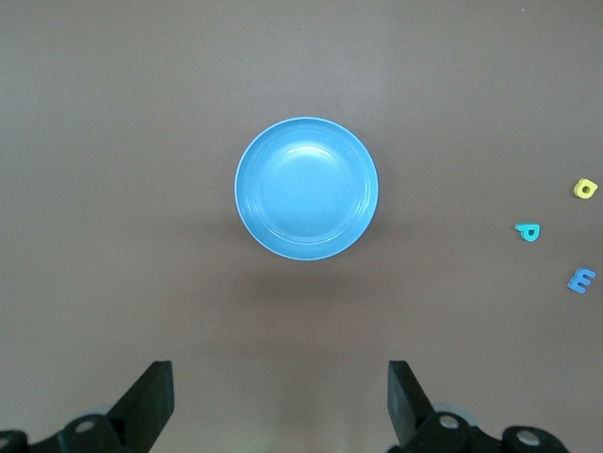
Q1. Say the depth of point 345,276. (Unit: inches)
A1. 21.9 in.

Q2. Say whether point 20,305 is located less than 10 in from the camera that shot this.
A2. Nope.

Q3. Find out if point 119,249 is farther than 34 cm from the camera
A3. Yep.

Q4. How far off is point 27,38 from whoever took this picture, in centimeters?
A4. 49.0 cm.

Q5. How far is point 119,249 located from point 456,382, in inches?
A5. 22.7 in.

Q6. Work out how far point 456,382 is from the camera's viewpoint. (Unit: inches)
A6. 23.3 in.

